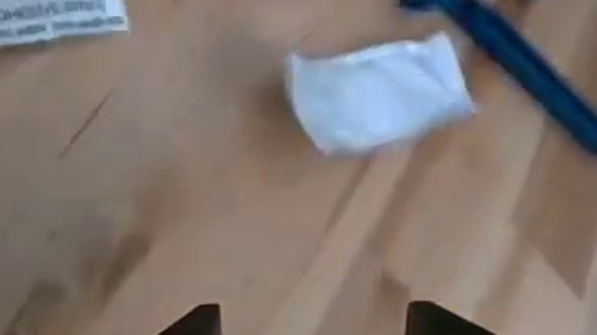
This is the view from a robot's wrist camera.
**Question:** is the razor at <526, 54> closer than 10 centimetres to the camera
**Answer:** nope

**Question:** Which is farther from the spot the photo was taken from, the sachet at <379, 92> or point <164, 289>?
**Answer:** the sachet at <379, 92>

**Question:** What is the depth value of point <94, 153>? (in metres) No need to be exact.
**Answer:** 0.12 metres

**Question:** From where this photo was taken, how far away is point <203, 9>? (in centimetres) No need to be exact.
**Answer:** 15 centimetres

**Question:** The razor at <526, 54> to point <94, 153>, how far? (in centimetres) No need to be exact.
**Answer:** 16 centimetres

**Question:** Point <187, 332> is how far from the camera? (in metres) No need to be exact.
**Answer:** 0.09 metres

